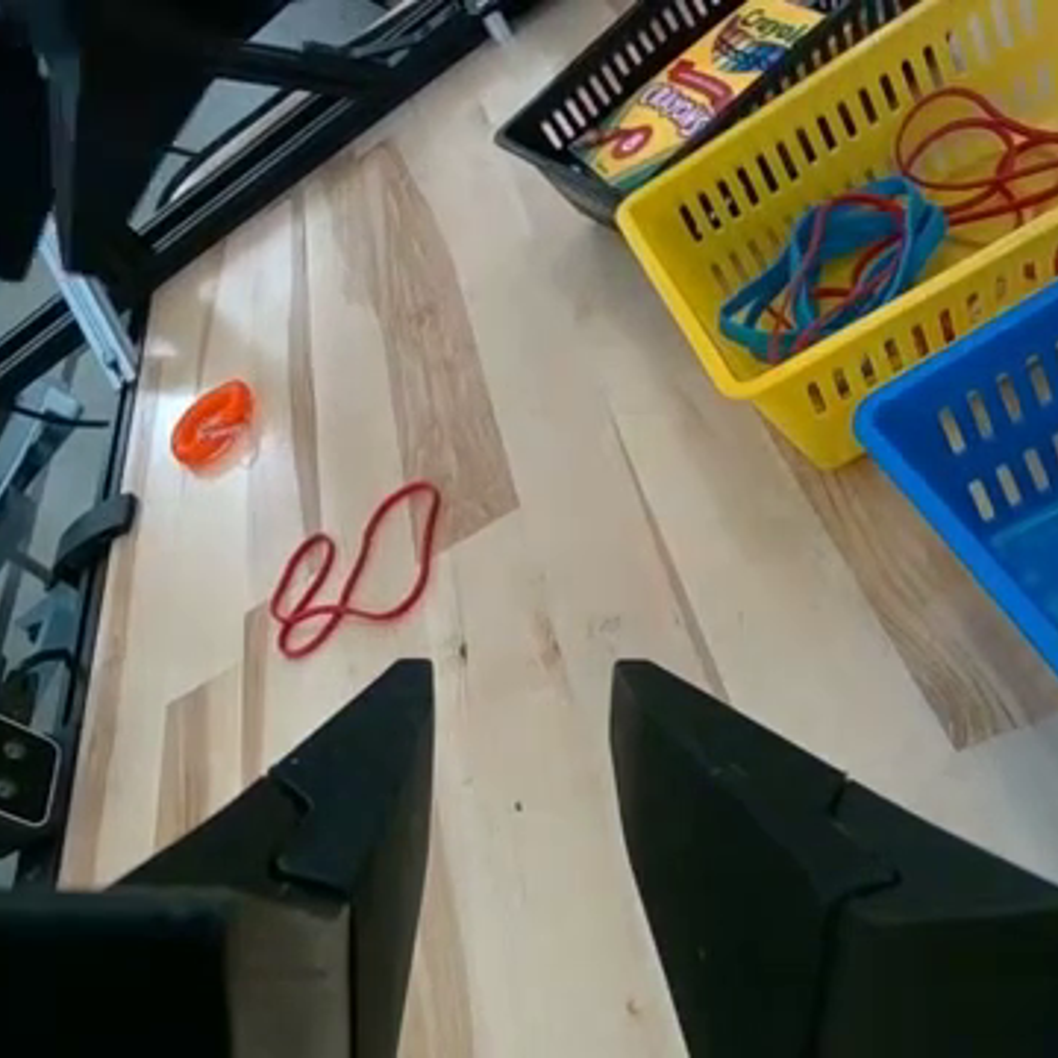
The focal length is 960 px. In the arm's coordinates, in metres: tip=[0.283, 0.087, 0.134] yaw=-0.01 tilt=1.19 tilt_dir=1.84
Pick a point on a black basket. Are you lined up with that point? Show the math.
Black basket: pixel (603, 92)
Spot straight below the gripper: (886, 1021)
Offset right in the image ≈ 0.004 m
Offset up in the image ≈ 0.359 m
Image right, in the arm's axes = (cos(yaw), sin(yaw)) = (cos(-0.01), sin(-0.01)) = (1.000, -0.010)
Image up, in the arm's axes = (-sin(yaw), cos(yaw)) = (0.010, 1.000)
Move = offset right × image right + offset up × image up = 0.004 × (1.000, -0.010) + 0.359 × (0.010, 1.000) = (0.008, 0.359) m
Target = tip + move = (0.283, 0.087) + (0.008, 0.359) = (0.291, 0.446) m
Length of the move = √(0.008² + 0.359²) = 0.359 m
Lined up (within 0.02 m)? 0.359 ≥ 0.02, so no
